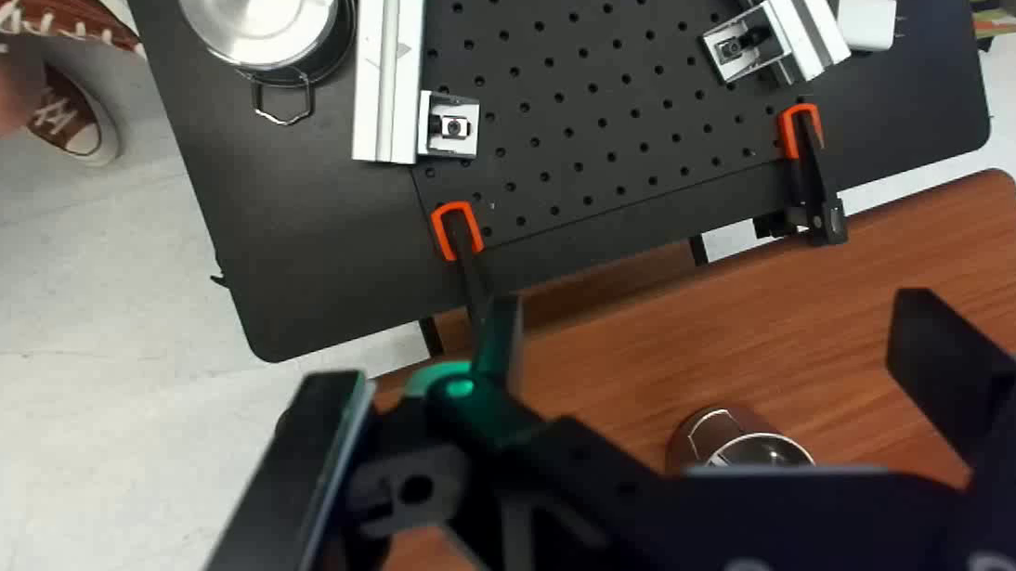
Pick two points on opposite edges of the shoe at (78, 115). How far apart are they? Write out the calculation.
Real span: about 10.2 cm
Edge pixels: (57, 148), (91, 96)
Span in the image = sqrt((91 - 57)^2 + (148 - 96)^2) = 62 px
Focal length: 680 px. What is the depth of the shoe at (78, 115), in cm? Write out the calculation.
Distance from the camera = focal length * real span / span in the image = 680 * 10.2 / 62 = 111.9 cm
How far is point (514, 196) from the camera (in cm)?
49.5
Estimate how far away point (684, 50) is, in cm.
50.7
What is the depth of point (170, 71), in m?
0.451
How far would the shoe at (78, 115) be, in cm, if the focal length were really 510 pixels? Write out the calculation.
Distance from the camera = focal length * real span / span in the image = 510 * 10.2 / 62 = 83.9 cm
